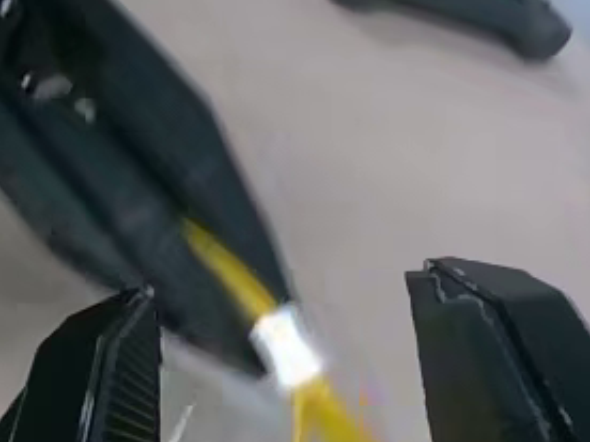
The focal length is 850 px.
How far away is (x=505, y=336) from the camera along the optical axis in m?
0.078

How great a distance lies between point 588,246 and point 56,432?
0.498m

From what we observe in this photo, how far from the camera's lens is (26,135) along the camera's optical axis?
0.136 m

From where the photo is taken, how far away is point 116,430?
0.074 metres

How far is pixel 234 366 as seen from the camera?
12.8cm

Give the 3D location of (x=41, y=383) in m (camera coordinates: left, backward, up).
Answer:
(0.023, -0.076, -0.015)

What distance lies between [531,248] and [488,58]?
0.189 meters

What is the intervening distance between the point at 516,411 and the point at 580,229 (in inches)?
19.36

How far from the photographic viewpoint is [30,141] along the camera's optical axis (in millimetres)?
135

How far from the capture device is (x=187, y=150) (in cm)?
13.5

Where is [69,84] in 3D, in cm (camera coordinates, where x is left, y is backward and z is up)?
(4.0, -14.6, 2.4)

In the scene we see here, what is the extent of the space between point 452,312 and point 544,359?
1.2 cm

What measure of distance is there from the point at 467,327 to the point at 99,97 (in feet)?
0.275

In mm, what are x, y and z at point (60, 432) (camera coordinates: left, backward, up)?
(20, -70, -18)

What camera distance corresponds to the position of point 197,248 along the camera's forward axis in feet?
0.424

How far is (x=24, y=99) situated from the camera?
138 mm

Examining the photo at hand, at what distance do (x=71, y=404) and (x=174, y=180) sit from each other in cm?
6.5

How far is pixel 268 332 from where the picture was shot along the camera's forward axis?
0.406 feet
